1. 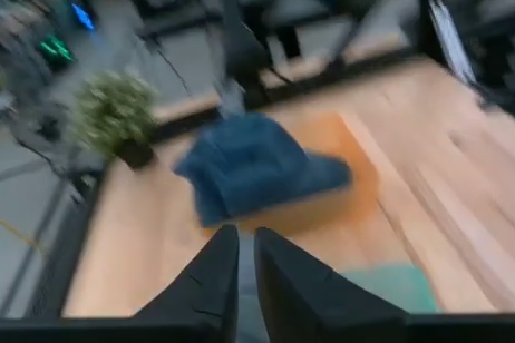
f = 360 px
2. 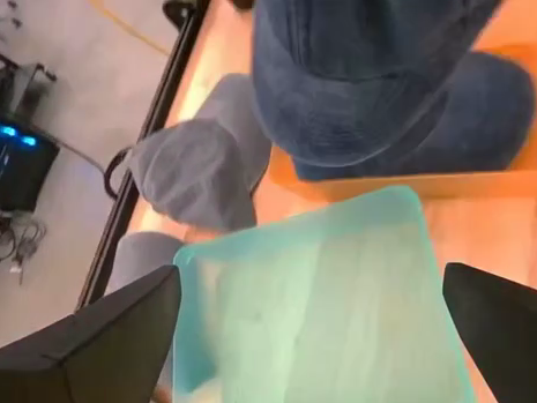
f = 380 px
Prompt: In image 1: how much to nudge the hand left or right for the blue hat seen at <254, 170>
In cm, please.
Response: Right by 5.0 centimetres

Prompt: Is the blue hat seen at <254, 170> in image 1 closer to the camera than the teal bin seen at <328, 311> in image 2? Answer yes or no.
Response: No

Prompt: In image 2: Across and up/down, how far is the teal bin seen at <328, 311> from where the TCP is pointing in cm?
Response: Right by 4.4 centimetres, down by 16.4 centimetres

